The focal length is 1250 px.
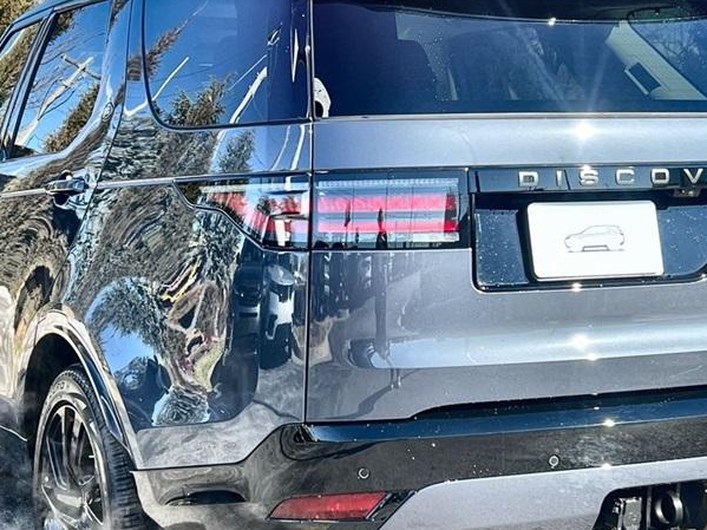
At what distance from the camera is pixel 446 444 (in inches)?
101

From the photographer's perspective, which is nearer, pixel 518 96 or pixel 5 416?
pixel 518 96

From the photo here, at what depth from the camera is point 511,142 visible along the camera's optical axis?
8.63 ft

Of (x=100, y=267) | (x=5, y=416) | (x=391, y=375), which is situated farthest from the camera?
(x=5, y=416)

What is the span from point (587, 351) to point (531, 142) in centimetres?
46

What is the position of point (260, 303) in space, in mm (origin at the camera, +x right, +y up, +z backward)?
(-192, -80, -2559)

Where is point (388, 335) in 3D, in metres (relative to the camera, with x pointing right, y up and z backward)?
(0.07, -0.14, -2.53)

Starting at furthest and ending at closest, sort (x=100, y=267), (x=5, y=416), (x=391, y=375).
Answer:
(x=5, y=416) → (x=100, y=267) → (x=391, y=375)

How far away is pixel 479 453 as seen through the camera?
2.57m

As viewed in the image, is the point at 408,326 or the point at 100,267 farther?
the point at 100,267

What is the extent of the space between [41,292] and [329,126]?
3.91ft

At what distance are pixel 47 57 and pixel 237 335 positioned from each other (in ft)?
5.66

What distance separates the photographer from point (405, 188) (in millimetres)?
2562

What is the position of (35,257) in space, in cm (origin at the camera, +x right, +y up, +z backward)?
(-88, 2, -346)

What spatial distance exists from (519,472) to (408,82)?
33.7 inches

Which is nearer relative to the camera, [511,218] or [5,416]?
[511,218]

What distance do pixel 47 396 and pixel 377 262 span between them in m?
1.27

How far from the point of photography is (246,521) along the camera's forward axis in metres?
2.63

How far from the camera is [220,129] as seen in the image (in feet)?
9.13

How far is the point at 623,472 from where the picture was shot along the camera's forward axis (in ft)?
8.74

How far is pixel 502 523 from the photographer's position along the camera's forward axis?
2.60m

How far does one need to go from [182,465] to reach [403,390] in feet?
1.77

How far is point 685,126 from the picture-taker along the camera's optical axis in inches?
110
